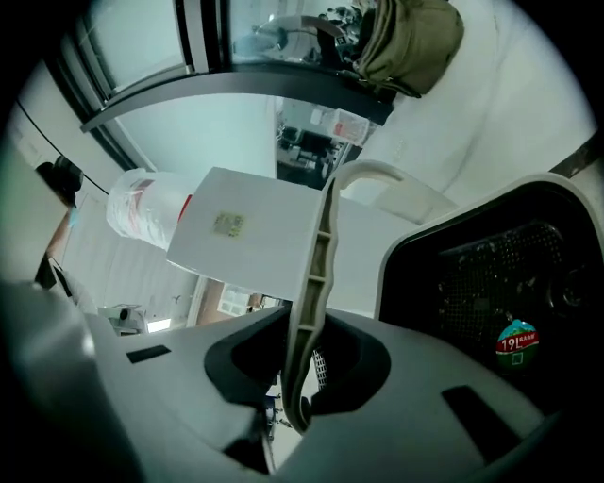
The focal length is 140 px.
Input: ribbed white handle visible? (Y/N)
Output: Y
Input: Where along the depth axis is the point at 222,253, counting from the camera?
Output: Somewhere near 27.2 cm.
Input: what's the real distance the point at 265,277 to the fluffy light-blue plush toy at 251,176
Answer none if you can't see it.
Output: none
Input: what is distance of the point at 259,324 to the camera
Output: Maybe 7.7 cm.
